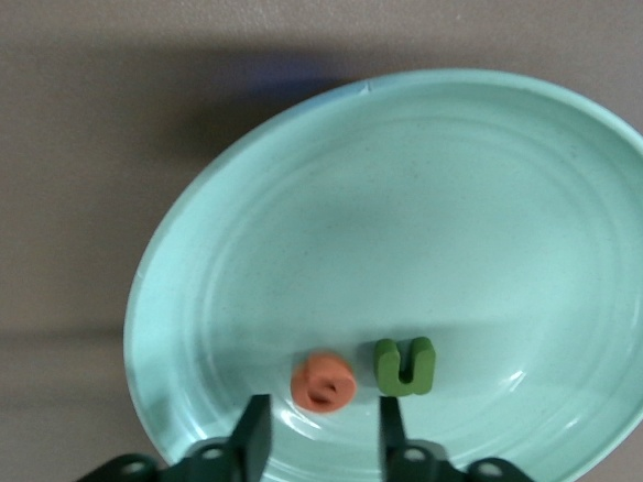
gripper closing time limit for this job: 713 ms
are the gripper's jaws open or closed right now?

the jaws are open, with a gap between them.

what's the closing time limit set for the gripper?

the gripper closing time limit is 713 ms.

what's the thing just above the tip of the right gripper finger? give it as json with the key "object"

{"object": "green u-shaped piece"}

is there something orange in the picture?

yes, there's a small round orange piece.

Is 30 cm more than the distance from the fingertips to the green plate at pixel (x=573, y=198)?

yes

